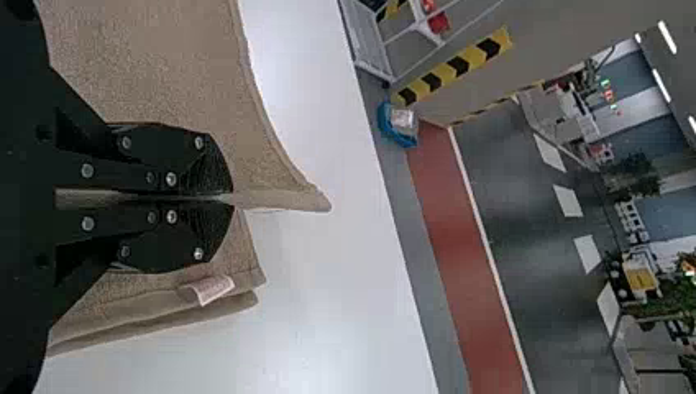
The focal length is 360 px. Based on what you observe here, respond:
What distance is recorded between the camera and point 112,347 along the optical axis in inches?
8.47

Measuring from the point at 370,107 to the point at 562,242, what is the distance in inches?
163.30

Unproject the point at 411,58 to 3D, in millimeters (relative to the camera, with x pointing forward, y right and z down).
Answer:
(2308, 375, -892)

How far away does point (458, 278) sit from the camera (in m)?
2.35

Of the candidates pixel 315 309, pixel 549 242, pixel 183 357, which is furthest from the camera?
pixel 549 242

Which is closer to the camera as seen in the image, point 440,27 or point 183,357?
point 183,357

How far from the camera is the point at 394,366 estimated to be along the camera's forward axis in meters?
0.39

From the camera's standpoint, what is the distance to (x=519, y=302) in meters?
3.02

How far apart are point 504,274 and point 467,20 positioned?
6.584 ft

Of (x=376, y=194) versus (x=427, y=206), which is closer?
(x=376, y=194)

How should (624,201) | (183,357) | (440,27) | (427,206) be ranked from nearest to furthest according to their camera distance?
(183,357)
(440,27)
(427,206)
(624,201)

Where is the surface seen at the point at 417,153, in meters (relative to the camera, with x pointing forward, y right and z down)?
(2.499, 0.450, -0.294)

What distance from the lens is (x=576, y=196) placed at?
741.6 cm

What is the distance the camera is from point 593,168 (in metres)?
11.63

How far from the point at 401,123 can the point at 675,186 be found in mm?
13667

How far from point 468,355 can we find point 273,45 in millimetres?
2192

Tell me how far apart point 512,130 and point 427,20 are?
3.61 metres

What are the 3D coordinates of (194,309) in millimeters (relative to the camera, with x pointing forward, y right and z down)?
(245, -110, 79)

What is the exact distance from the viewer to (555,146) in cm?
751.0

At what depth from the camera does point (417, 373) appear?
41.2cm

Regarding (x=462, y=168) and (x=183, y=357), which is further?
(x=462, y=168)

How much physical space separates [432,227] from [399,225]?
1.270 feet

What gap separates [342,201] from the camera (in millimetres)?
420
